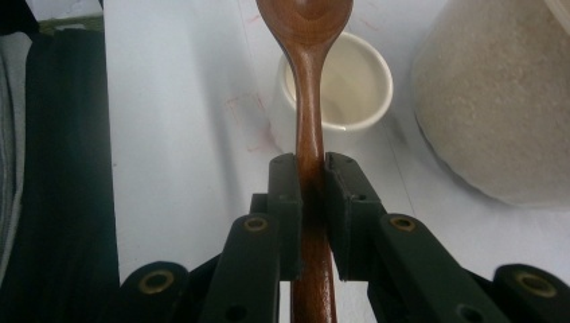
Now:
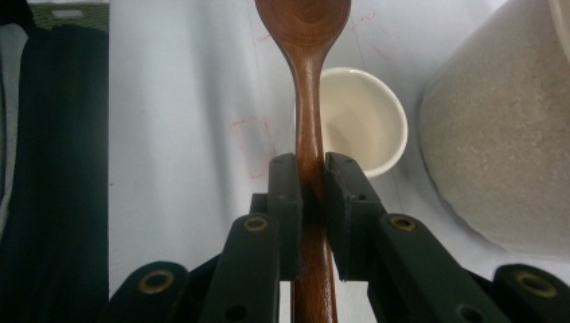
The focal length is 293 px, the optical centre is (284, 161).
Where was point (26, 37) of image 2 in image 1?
[30, 42]
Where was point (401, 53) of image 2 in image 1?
[389, 23]
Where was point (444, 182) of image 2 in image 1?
[438, 140]
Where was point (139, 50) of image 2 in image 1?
[133, 39]
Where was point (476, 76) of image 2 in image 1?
[458, 27]
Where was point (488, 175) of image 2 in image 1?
[478, 123]
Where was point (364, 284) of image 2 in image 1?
hidden
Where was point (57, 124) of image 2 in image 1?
[63, 120]
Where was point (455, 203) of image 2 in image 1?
[451, 160]
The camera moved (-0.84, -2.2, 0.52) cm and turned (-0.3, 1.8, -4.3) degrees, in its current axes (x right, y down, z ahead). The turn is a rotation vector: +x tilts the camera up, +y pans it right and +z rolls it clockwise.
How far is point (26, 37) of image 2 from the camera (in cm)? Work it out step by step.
Same point in image 1: (30, 42)
Lens distortion: small
Without the rotation = (30, 42) rotated by (0.3, -1.8, 4.3) degrees = (23, 17)
Disparity in y = 17 − 37 = -20 px
Pixels from centre = 17 − 161 = -144 px
Depth = (focal length × move down − pixels from centre × move ahead) ÷ disparity = (293 × (-2.2) − (-144) × 0.52) ÷ (-20) = (-644.6 − (-74.88)) ÷ (-20) = -569.72 ÷ (-20) = 28.5 cm
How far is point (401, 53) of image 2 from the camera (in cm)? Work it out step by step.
Same point in image 1: (389, 23)
Lens distortion: small
Without the rotation = (389, 23) rotated by (0.3, -1.8, 4.3) degrees = (389, 31)
Disparity in y = 31 − 53 = -22 px
Pixels from centre = 31 − 161 = -130 px
Depth = (focal length × move down − pixels from centre × move ahead) ÷ disparity = (293 × (-2.2) − (-130) × 0.52) ÷ (-22) = (-644.6 − (-67.6)) ÷ (-22) = -577 ÷ (-22) = 26.2 cm
